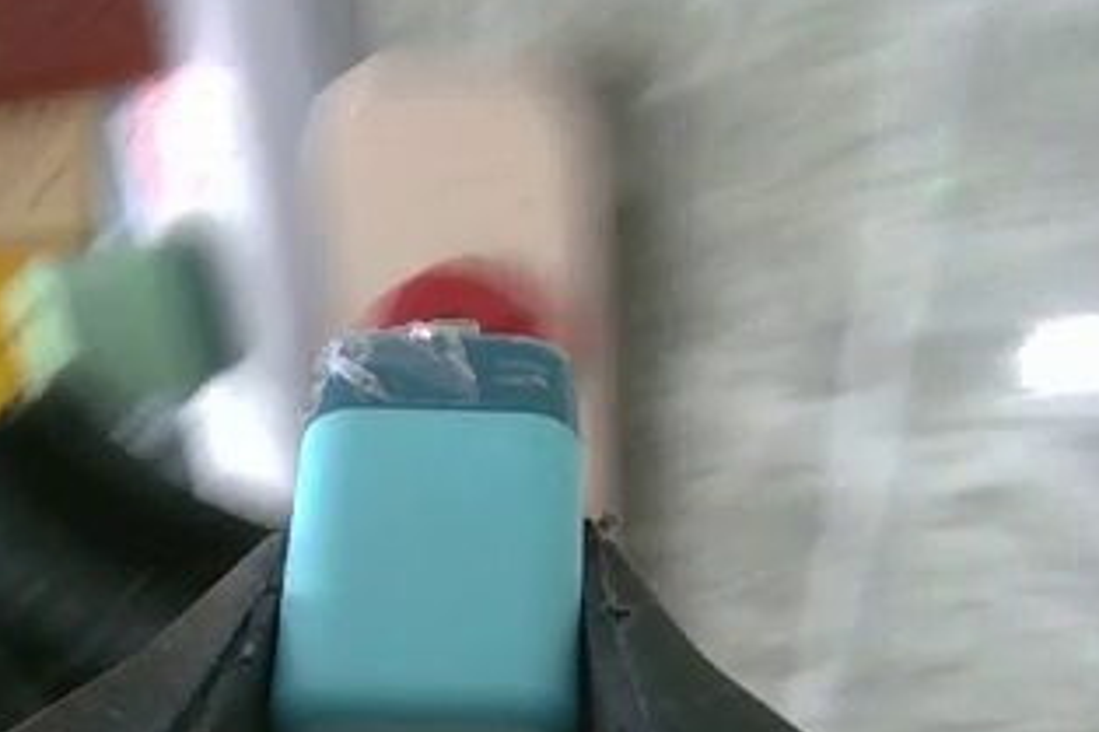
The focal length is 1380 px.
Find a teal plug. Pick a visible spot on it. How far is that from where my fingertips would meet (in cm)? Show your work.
Where the fingertips would meet: pixel (440, 567), depth ~ 14.9 cm
Teal plug: pixel (432, 632), depth ~ 11.8 cm
Ahead = object depth - fingertip depth = 11.8 - 14.9 = -3.1 cm
Right of the fingertips ~ 0.0 cm
Down from the fingertips ~ 0.2 cm
Total distance = sqrt(ahead**2 + right**2 + down**2) = sqrt((-3.1)**2 + 0.0**2 + 0.2**2) = 3.1 cm
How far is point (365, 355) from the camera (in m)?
0.137
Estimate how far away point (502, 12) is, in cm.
26.7
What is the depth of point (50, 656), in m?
0.260
